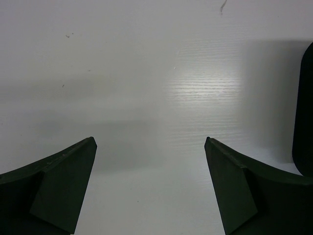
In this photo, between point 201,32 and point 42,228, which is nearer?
point 42,228

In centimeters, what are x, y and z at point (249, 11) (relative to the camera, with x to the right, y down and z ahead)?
(12.7, -14.9, 26.5)

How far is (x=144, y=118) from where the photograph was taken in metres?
0.27

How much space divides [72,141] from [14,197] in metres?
0.21

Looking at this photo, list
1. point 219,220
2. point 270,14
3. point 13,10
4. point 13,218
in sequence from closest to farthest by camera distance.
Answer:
point 13,218, point 13,10, point 270,14, point 219,220

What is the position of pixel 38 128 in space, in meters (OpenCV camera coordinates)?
(-0.167, 0.016, 0.264)

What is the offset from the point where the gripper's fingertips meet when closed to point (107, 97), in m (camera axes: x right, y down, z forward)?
(-0.064, -0.046, 0.116)

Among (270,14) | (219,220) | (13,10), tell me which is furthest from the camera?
(219,220)

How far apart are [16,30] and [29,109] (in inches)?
4.05

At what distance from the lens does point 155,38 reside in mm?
260

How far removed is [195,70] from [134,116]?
0.11 m

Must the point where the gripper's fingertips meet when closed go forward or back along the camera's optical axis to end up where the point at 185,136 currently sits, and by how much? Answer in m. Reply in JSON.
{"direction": "forward", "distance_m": 0.131}

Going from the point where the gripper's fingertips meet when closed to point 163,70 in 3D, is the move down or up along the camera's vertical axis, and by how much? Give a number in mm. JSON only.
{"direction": "up", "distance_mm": 84}

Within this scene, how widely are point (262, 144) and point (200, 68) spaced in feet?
0.49

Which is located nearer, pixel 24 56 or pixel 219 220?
pixel 24 56

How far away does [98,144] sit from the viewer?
0.27 m

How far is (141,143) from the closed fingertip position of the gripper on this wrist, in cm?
13.0

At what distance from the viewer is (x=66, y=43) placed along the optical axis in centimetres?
25.3

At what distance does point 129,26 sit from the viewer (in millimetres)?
256

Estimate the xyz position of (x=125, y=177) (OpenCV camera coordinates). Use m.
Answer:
(-0.048, 0.088, 0.281)

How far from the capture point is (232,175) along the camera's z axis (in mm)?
97

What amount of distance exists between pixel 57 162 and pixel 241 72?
0.26 m

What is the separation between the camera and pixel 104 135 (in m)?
0.27

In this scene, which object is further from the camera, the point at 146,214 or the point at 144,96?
the point at 146,214

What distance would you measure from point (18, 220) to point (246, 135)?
0.28m

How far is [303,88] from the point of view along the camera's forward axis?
0.27 m

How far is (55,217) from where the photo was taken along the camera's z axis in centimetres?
9.2
